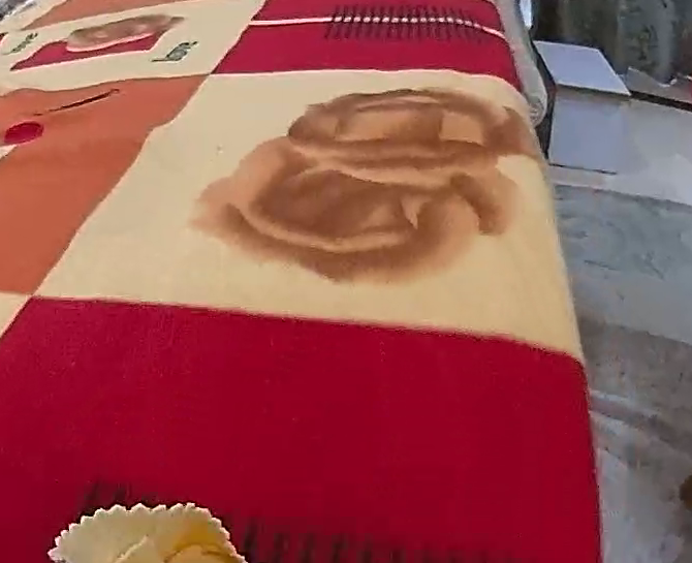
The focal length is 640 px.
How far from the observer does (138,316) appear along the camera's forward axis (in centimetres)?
24.2

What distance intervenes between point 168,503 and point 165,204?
0.174 meters

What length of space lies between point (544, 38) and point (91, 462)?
2.041 metres

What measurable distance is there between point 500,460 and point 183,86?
0.358 m

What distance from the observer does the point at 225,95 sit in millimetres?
418

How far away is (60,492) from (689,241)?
124.5 cm

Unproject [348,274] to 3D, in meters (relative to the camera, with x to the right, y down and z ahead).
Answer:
(0.001, -0.003, 0.257)

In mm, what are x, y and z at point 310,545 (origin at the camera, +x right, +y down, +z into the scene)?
(-8, 72, 165)

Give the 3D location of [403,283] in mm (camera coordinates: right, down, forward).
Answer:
(23, 0, 251)

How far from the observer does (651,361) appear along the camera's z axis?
890 millimetres

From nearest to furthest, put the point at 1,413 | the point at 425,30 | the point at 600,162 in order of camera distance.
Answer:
the point at 1,413 < the point at 425,30 < the point at 600,162

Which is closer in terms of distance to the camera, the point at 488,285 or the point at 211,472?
the point at 211,472

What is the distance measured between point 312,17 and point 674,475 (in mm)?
678

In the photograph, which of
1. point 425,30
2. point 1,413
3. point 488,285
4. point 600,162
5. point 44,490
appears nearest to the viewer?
point 44,490

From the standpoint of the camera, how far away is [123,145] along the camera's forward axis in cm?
37.0

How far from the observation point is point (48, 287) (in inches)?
10.33

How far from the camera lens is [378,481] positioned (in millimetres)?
181

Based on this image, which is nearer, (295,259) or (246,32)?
(295,259)

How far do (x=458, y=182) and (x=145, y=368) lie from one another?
0.177m

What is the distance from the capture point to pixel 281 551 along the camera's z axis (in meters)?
0.163

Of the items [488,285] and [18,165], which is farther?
[18,165]

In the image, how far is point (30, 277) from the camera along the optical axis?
270mm

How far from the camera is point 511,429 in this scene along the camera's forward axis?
0.196 meters
